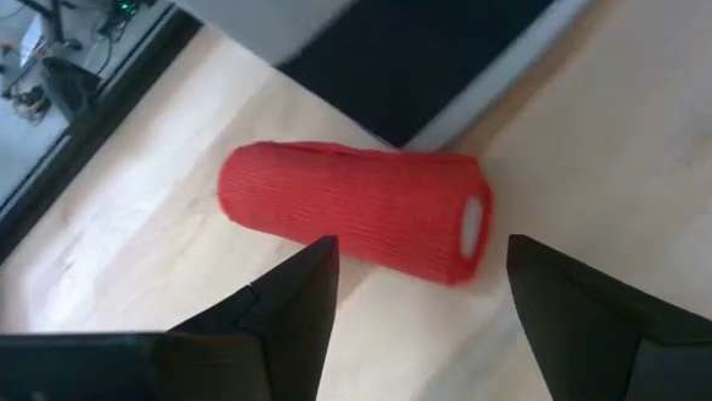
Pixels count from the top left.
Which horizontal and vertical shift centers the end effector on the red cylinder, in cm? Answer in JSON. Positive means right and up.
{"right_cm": -2, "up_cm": 0}
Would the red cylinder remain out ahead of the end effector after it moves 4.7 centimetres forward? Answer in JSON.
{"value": false}
